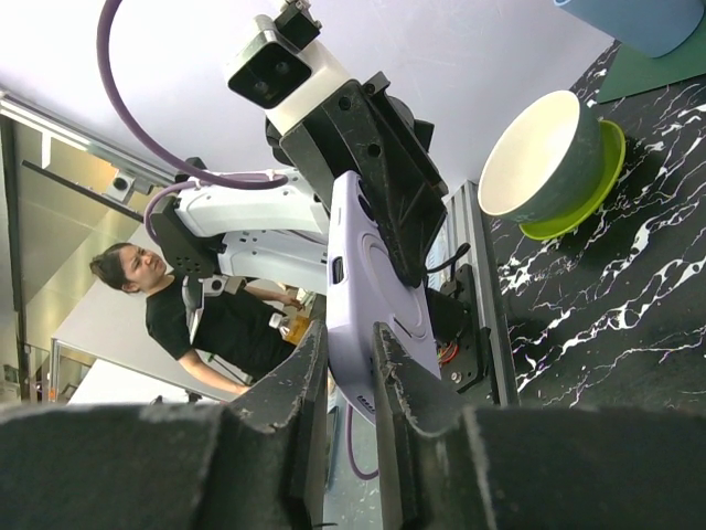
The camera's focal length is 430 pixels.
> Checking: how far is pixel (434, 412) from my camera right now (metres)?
0.073
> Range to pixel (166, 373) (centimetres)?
220.6
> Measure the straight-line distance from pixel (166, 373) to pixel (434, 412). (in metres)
2.408
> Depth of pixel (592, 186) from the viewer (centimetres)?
45.0
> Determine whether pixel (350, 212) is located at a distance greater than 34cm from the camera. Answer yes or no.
no
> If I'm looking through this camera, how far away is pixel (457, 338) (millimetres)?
570
